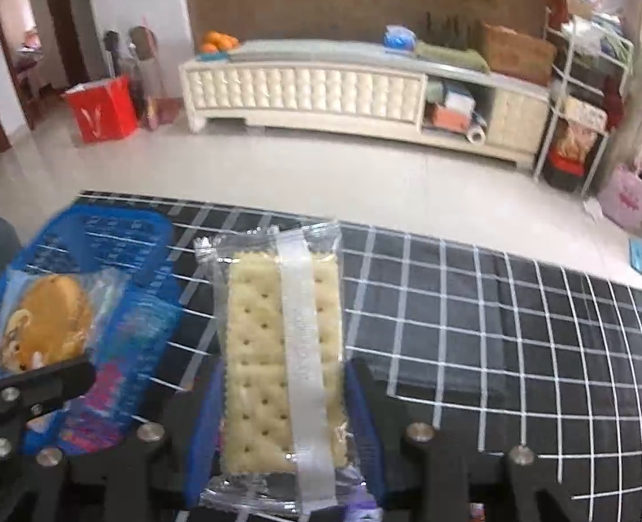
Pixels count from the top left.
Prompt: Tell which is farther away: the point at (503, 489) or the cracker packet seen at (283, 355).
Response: the cracker packet seen at (283, 355)

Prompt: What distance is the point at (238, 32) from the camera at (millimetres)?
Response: 1609 millimetres

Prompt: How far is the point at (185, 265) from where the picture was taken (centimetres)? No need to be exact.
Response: 45 centimetres

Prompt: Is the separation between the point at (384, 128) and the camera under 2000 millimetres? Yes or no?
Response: yes

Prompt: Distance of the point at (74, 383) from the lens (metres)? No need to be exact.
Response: 0.11 metres

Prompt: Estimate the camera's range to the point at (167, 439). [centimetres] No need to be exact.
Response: 7 centimetres

